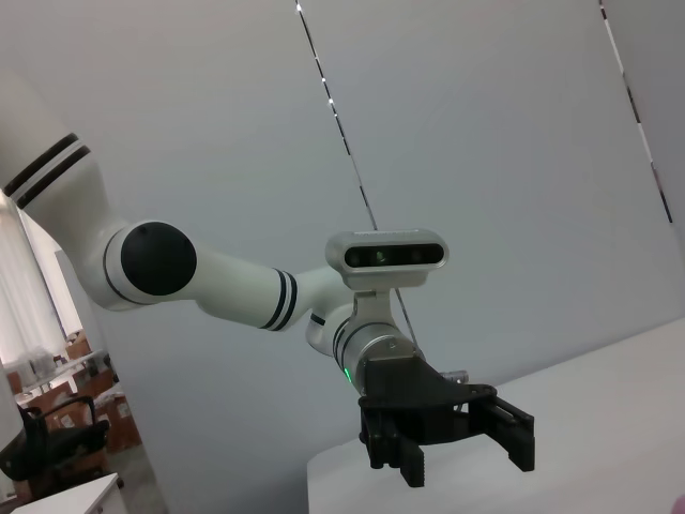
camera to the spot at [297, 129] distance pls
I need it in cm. 89.8 centimetres
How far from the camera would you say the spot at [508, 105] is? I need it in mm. 915 millimetres
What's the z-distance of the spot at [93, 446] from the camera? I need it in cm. 345.6 centimetres
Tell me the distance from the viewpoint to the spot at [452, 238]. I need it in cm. 92.5 centimetres
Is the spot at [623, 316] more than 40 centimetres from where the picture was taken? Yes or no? yes
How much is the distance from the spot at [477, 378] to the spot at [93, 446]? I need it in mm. 3058 millimetres
